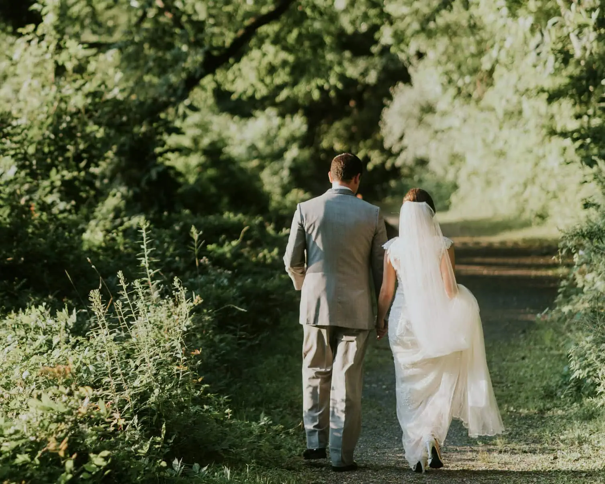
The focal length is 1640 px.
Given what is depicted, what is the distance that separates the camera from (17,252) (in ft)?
53.9

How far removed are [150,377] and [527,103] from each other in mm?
23689

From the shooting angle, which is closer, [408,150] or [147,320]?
[147,320]

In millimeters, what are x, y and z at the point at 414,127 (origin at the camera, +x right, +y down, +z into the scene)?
(4257, -4334, 62000)

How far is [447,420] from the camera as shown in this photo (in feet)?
37.0

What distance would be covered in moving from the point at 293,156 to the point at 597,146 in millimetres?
29497

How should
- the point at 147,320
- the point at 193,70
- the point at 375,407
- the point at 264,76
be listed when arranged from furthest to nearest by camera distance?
the point at 264,76
the point at 193,70
the point at 375,407
the point at 147,320

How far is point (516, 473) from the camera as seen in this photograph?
11141 millimetres

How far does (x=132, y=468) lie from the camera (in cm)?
875

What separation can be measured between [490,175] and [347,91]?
86.9 ft

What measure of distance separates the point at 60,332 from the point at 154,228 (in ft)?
36.7

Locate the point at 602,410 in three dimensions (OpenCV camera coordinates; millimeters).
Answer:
(2396, 1346, 13062)

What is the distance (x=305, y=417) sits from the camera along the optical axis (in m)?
11.7

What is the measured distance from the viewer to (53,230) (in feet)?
60.0

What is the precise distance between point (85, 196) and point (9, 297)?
779cm

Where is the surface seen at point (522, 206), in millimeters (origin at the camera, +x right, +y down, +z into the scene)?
(6094, -972, 45219)

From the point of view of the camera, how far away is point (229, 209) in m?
37.3

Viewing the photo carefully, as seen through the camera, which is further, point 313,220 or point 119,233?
point 119,233

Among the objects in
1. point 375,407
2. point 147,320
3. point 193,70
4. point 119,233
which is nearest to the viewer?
point 147,320

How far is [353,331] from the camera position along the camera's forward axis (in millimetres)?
11375

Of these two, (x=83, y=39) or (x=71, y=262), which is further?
(x=83, y=39)

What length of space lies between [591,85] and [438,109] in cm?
3605

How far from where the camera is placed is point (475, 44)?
121 feet
